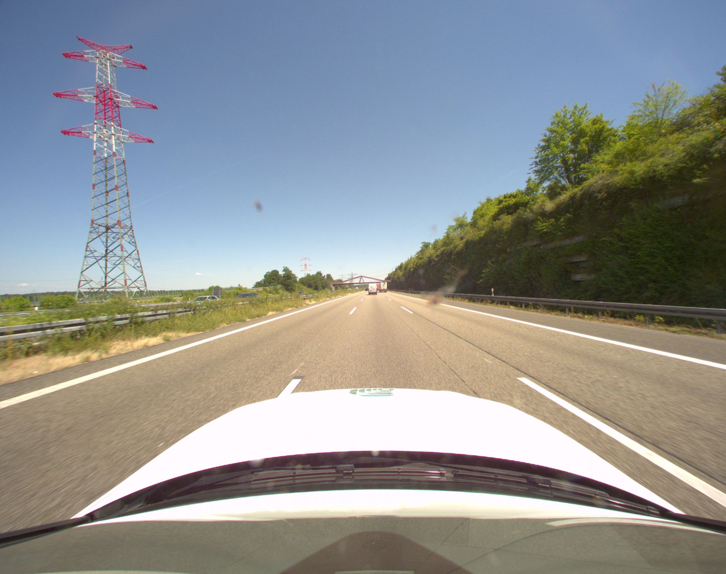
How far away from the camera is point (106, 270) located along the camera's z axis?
6800cm

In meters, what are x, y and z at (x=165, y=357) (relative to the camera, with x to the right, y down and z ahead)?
(-4.67, 1.64, 6.24)

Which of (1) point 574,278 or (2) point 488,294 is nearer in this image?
(1) point 574,278

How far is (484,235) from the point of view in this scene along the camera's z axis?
32.8m

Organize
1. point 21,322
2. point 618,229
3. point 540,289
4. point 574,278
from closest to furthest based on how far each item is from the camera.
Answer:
point 21,322, point 618,229, point 574,278, point 540,289

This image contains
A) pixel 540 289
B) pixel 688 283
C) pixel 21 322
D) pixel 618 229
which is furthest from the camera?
pixel 540 289

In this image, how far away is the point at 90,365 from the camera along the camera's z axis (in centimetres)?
558

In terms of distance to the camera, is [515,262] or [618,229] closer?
[618,229]

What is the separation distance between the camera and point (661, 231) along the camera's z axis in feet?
39.4

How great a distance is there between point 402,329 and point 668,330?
27.2 feet

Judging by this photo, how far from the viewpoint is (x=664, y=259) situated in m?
11.6

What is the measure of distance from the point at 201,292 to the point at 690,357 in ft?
268

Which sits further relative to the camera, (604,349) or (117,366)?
(604,349)

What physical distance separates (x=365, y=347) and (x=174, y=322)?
25.4 ft

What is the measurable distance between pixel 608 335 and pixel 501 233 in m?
22.6

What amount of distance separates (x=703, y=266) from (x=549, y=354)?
10.3 metres

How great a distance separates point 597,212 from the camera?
52.9 ft

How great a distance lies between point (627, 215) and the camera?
1395cm

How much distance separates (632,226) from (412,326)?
12599 mm

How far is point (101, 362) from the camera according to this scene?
5.79 meters

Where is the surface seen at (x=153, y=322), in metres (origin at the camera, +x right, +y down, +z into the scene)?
(-7.84, 1.33, 9.93)

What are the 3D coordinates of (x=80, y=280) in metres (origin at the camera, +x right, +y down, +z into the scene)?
(-63.65, -0.97, 60.04)

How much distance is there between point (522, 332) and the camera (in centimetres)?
877
